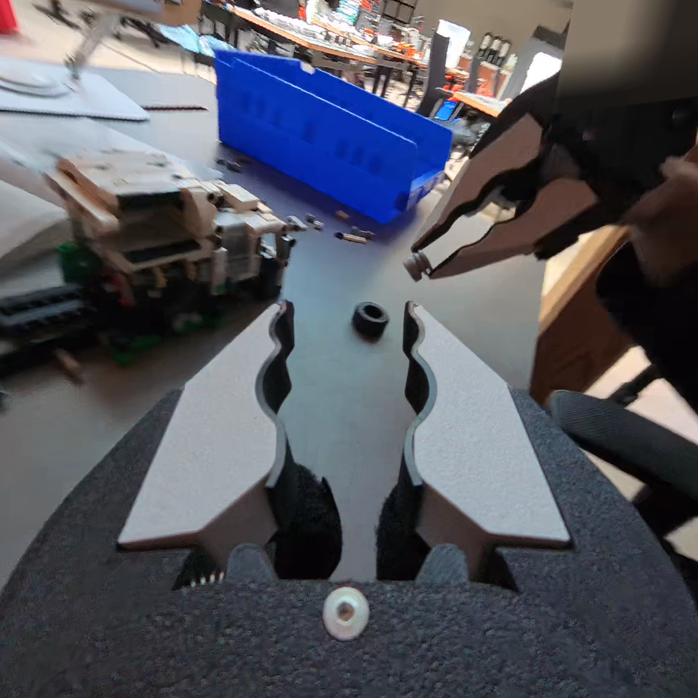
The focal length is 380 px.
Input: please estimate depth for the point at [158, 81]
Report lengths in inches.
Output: 25.3 in
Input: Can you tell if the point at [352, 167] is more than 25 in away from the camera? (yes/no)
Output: no
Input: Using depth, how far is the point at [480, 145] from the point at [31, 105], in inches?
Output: 19.1 in
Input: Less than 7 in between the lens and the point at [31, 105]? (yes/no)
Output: no
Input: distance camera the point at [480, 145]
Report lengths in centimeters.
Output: 23.1 cm
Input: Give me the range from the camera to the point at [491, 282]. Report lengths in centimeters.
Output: 46.3 cm
